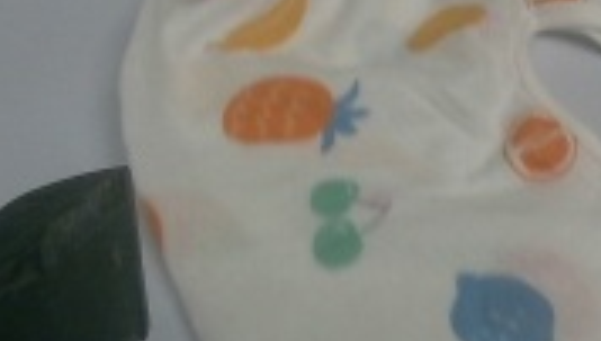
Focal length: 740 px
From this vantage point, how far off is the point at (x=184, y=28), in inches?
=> about 10.6 inches
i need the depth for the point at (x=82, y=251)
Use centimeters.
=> about 7.9 centimeters
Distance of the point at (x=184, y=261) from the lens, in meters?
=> about 0.203 meters
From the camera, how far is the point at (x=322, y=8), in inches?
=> about 11.0 inches
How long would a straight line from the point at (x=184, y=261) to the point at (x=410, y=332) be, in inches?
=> about 2.5 inches
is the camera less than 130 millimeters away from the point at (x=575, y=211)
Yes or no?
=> no
